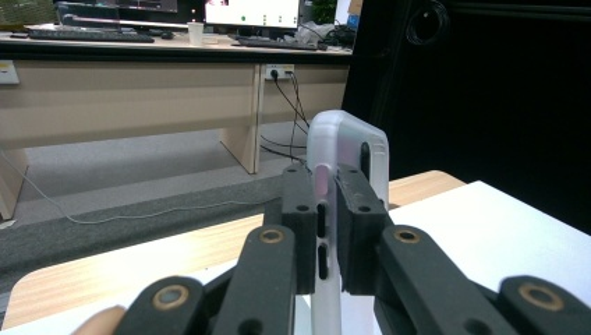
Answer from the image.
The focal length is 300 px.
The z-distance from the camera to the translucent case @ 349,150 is 5in.
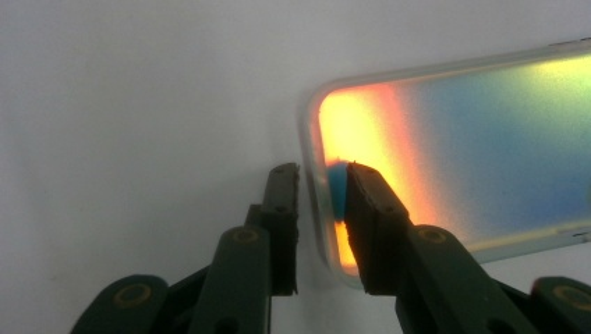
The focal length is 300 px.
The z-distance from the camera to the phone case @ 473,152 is 5in.
